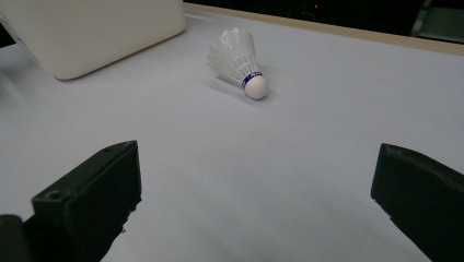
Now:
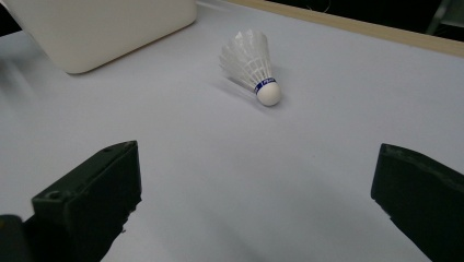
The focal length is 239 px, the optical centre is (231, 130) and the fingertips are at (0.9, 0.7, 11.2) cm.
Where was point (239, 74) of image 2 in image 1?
[227, 71]
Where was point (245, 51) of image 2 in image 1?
[232, 48]
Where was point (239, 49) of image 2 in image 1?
[225, 46]
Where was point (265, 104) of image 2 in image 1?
[253, 97]
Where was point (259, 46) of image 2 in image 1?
[245, 43]
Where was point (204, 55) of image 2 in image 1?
[193, 58]
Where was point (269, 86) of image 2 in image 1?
[256, 79]
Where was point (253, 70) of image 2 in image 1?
[240, 65]
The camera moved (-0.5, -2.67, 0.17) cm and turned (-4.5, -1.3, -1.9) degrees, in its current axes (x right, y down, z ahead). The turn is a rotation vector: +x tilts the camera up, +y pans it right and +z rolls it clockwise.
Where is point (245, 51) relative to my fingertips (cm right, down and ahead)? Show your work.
Match in image 1: (232, 48)
Lens distortion: small
Without the rotation = (232, 48) rotated by (4.5, 1.3, 1.9) degrees = (241, 27)
Shift in y = 27 − 51 = -24 px
Pixels from centre = 27 − 130 = -103 px
Depth = (focal length × move down − pixels from centre × move ahead) / shift = (239 × (-2.67) − (-103) × 0.17) / (-24) = (-638.13 − (-17.51)) / (-24) = -620.62 / (-24) = 25.9 cm
Right of the camera = (x − centre x) × depth / focal length = (245 − 231) × 25.9 / 239 = 1.5 cm
Down from the camera = (y − centre y) × depth / focal length = (51 − 130) × 25.9 / 239 = -8.6 cm
From the fingertips = (right, down, depth) − fingertips = (1.5, -8.6, 25.9) − (0.9, 0.7, 11.2) = (0.6, -9.3, 14.7) cm
Between the fingers? no
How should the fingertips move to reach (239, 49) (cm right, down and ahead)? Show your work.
Match in image 1: (225, 46)
Lens distortion: small
Without the rotation = (225, 46) rotated by (4.5, 1.3, 1.9) degrees = (234, 24)
Shift in y = 24 − 49 = -25 px
Pixels from centre = 24 − 130 = -106 px
Depth = (focal length × move down − pixels from centre × move ahead) / shift = (239 × (-2.67) − (-106) × 0.17) / (-25) = (-638.13 − (-18.02)) / (-25) = -620.11 / (-25) = 24.8 cm
Right of the camera = (x − centre x) × depth / focal length = (239 − 231) × 24.8 / 239 = 0.8 cm
Down from the camera = (y − centre y) × depth / focal length = (49 − 130) × 24.8 / 239 = -8.4 cm
From the fingertips = (right, down, depth) − fingertips = (0.8, -8.4, 24.8) − (0.9, 0.7, 11.2) = (-0.1, -9.1, 13.6) cm
Between the fingers? no
